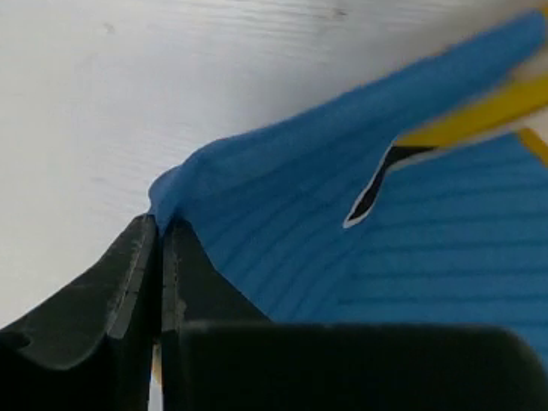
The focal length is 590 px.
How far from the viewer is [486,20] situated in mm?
221

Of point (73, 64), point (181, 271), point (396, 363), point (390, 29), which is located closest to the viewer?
point (396, 363)

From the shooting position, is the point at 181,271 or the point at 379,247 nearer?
the point at 181,271

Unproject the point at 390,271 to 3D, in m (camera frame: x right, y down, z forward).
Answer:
(0.046, 0.026, 0.250)

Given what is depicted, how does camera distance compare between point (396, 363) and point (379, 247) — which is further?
point (379, 247)

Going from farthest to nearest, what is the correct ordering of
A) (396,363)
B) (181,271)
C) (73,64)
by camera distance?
(73,64), (181,271), (396,363)

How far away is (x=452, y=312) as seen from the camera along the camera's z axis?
0.253 meters

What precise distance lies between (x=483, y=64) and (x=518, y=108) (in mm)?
23

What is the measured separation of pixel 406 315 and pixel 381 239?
3.4 centimetres

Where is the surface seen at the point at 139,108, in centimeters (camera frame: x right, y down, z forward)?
(-5.9, -4.2, 25.1)

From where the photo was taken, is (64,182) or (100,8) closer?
(100,8)

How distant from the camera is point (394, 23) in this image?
0.746 feet

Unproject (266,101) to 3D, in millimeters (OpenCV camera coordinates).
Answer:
(-3, -43, 243)

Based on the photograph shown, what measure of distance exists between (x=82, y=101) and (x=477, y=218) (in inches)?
6.73

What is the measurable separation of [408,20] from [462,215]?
78 millimetres

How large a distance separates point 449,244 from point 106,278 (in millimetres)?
176

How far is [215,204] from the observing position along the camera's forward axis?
0.169 metres

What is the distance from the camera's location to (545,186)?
23.5 centimetres

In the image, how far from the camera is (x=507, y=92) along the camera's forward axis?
0.225 meters

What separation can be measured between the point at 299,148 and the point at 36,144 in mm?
135

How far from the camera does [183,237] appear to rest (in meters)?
0.124

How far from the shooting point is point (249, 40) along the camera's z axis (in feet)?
0.774

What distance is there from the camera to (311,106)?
9.43 inches
